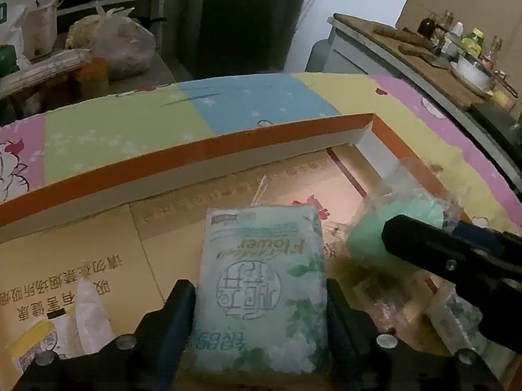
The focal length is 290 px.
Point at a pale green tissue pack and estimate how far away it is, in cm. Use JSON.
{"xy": [261, 282], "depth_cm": 10.8}
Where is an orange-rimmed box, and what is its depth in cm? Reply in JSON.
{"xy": [176, 160], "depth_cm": 15.0}
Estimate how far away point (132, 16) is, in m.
1.323
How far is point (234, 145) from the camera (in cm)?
16.4
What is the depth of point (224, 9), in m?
1.368
